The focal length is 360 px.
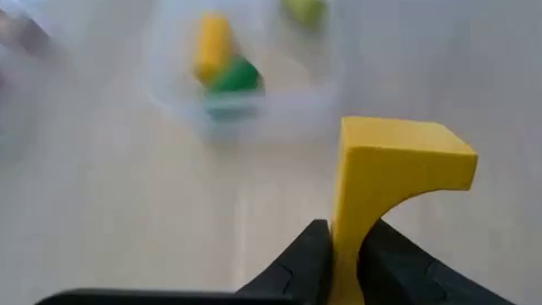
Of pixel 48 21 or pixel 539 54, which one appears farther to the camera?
pixel 48 21

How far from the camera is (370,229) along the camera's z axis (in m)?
0.089

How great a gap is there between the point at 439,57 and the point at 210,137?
21.4 cm

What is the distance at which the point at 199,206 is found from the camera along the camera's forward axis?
30.1 centimetres

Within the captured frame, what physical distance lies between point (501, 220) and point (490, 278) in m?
0.043

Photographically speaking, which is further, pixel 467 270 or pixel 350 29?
pixel 350 29

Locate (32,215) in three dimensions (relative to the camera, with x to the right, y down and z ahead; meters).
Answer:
(-0.211, 0.056, 0.331)

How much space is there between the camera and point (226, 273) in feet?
0.893

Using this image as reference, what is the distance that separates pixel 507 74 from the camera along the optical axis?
0.963 feet

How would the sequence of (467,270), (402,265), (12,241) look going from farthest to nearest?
(12,241) > (467,270) > (402,265)

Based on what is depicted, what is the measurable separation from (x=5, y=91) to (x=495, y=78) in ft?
1.552

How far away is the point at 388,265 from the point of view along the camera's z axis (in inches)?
2.78

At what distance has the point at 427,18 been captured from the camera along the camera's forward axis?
0.335 metres

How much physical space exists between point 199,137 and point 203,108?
8.1 centimetres

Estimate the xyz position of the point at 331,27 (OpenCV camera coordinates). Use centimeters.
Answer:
(5.9, -12.1, 35.3)

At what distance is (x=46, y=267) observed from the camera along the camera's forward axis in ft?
1.003

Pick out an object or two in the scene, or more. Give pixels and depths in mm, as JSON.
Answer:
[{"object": "yellow block", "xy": [388, 207], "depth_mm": 78}]

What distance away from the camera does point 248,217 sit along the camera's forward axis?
288 millimetres
